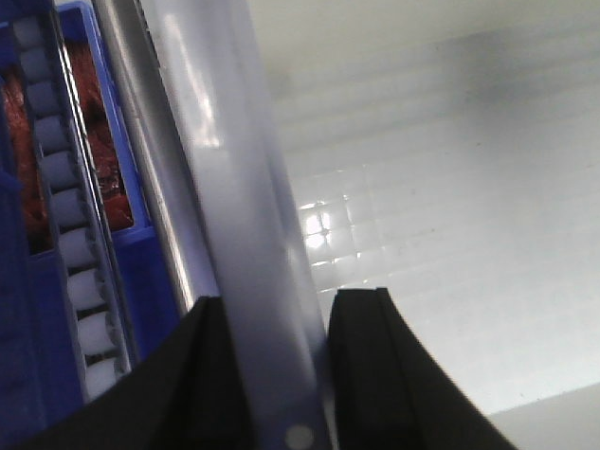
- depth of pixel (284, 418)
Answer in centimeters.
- 8.9 cm
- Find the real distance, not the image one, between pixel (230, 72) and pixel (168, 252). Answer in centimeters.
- 24.8 cm
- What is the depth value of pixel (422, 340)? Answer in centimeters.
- 30.7 cm
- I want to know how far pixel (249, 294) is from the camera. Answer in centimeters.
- 8.8 cm
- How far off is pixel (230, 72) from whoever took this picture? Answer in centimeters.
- 8.4 cm
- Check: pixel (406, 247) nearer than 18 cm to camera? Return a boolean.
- false
